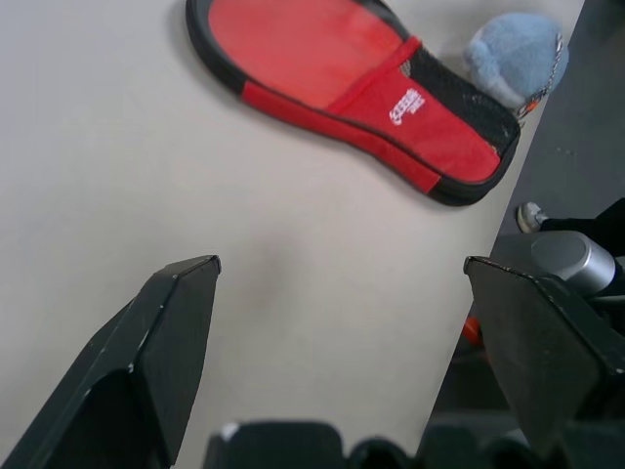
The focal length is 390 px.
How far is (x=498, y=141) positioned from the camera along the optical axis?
269 mm

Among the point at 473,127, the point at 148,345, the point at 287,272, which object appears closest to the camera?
the point at 148,345

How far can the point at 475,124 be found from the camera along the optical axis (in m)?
0.27

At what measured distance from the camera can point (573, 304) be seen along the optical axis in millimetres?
70

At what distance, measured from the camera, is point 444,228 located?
0.798 ft

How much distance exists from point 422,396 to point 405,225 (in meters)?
0.10

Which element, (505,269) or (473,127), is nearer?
(505,269)

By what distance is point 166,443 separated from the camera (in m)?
0.07

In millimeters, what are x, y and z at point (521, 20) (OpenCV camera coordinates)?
(156, -161, 282)

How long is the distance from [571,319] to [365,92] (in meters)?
0.23

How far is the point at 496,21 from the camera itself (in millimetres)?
285

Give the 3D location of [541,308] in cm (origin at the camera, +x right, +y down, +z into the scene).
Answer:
(4.4, 1.4, 7.2)

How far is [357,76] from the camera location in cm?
26.5

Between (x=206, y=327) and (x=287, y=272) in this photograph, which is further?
(x=287, y=272)

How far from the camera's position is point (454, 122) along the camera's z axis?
0.26 metres

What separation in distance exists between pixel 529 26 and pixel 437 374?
10.18 inches

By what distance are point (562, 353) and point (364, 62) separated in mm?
252

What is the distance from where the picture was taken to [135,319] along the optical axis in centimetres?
6.5

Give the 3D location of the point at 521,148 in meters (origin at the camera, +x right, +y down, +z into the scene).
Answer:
(0.163, -0.069, 0.297)

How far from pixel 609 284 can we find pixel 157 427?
0.36 meters

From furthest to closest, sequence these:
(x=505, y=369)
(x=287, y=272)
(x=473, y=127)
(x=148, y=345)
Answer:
1. (x=473, y=127)
2. (x=287, y=272)
3. (x=505, y=369)
4. (x=148, y=345)

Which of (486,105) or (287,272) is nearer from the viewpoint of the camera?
(287,272)

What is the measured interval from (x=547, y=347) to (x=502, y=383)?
0.74 inches
